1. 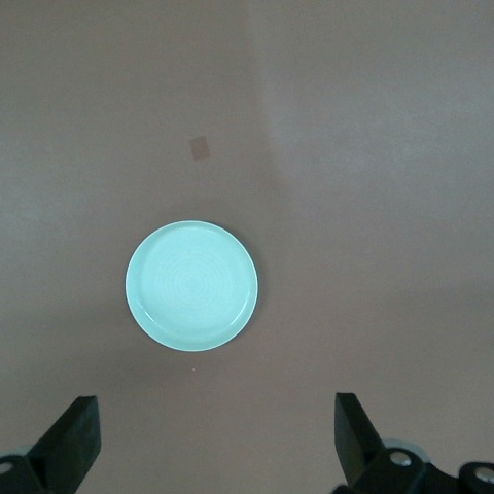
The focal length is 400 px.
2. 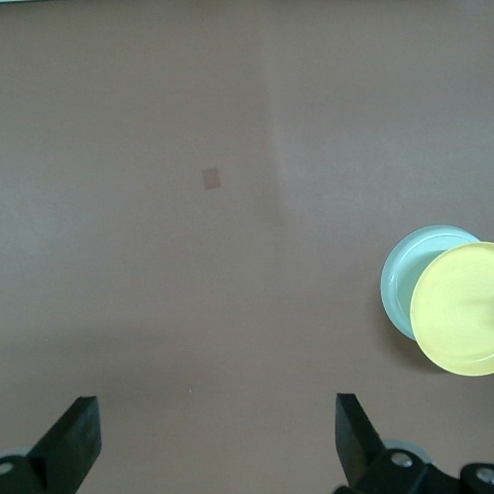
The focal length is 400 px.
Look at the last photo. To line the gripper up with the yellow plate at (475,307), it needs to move 301 mm to the right.
